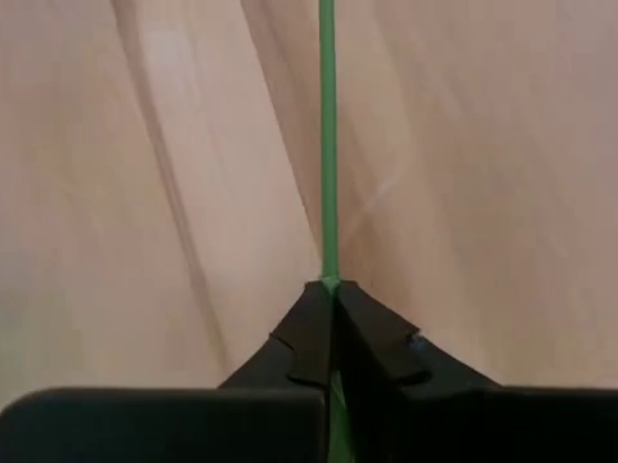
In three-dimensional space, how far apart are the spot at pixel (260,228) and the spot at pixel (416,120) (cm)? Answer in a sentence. From the spot at pixel (260,228) to the spot at pixel (416,120) it is 6.8cm.
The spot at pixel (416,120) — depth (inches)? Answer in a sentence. The range from the camera to the spot at pixel (416,120) is 6.0in.
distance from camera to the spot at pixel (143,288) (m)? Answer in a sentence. From where the picture was taken, the spot at pixel (143,288) is about 0.150m away.
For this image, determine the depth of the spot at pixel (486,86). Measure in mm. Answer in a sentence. From the lens, the spot at pixel (486,86) is about 152mm away.
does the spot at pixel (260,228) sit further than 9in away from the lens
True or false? false
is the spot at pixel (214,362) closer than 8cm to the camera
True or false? false
